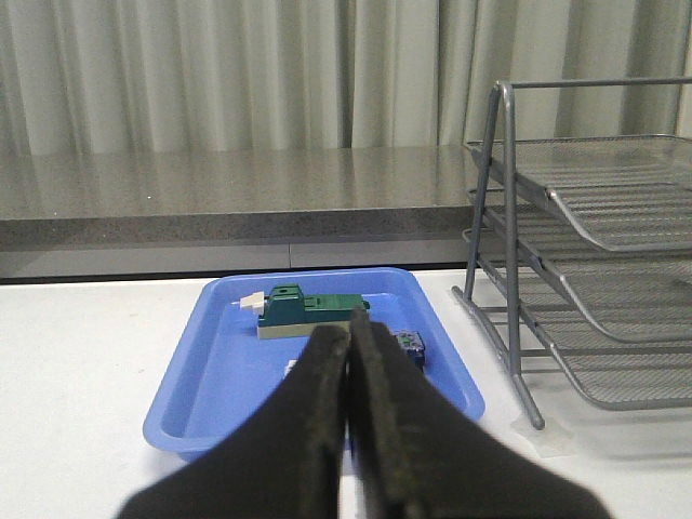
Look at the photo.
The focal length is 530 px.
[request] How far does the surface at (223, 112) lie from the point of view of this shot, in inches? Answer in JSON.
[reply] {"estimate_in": 50.5}
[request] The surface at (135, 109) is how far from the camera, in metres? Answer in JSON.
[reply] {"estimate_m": 1.307}
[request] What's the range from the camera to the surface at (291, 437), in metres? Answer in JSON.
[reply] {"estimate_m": 0.073}
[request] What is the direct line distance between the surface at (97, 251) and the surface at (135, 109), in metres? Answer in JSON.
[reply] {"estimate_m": 0.675}
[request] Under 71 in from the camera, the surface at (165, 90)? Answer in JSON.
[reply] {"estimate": true}
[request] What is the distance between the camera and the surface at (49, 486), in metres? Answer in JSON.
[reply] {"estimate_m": 0.387}
